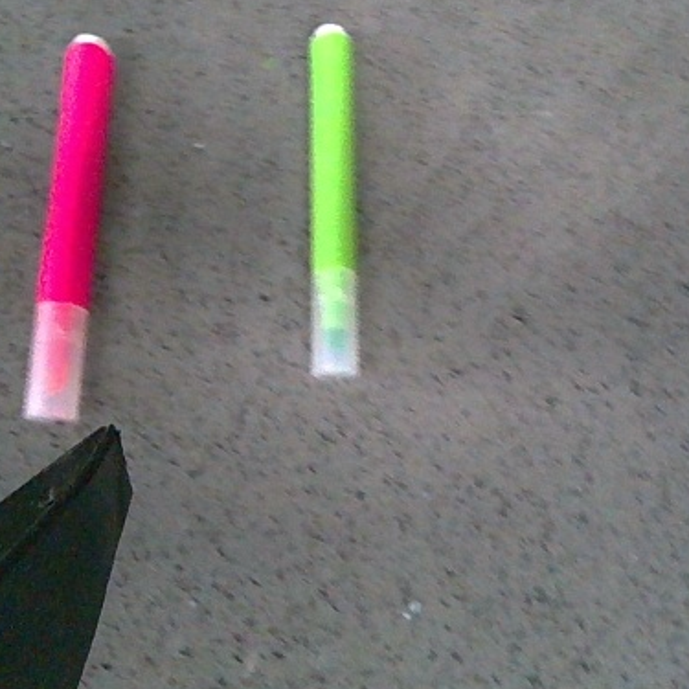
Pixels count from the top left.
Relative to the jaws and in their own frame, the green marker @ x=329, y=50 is 1 in left, 0 in up and 8 in forward.
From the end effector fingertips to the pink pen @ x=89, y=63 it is 8 in.
